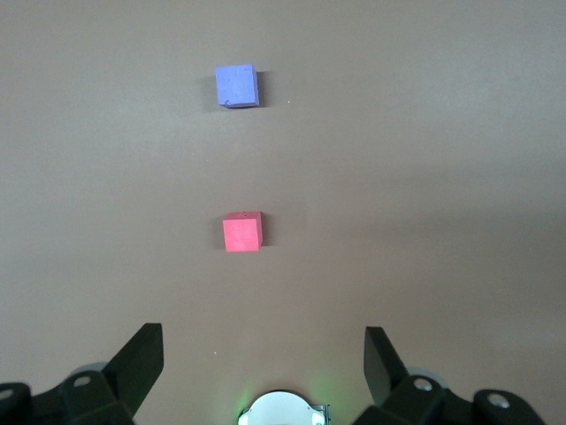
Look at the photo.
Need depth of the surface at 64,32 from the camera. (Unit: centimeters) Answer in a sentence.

The surface at 64,32 lies at roughly 59.7 centimeters from the camera.

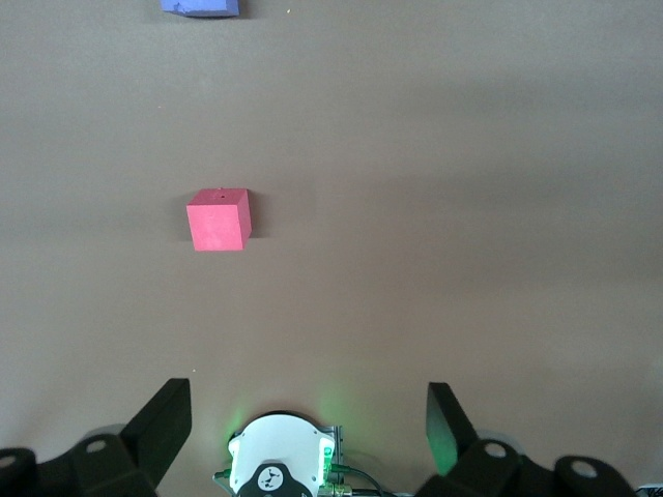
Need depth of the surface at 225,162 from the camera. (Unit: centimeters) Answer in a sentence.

The surface at 225,162 lies at roughly 49.7 centimeters from the camera.

